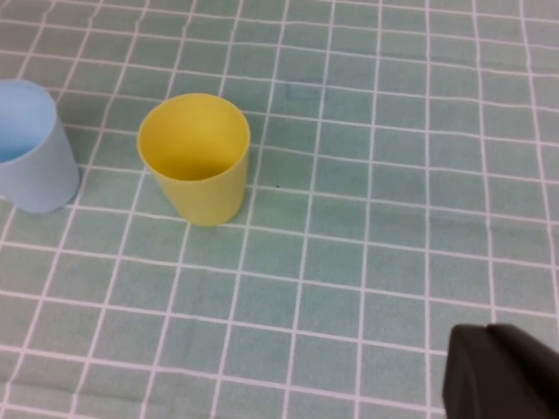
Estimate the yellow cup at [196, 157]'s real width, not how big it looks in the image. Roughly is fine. 0.08m.
